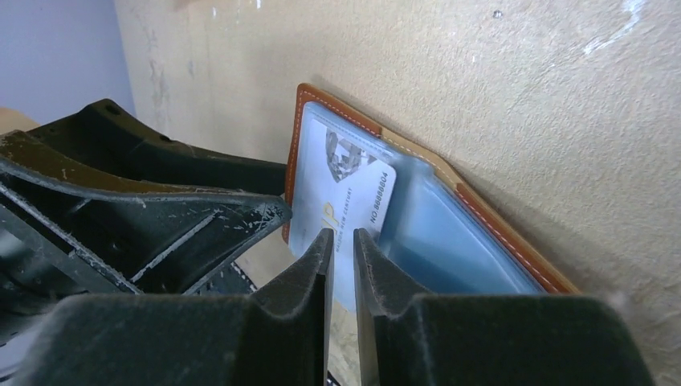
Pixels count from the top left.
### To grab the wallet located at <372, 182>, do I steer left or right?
Right.

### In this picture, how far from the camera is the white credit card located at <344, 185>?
159 millimeters.

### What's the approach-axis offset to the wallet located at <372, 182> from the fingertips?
14 millimeters.

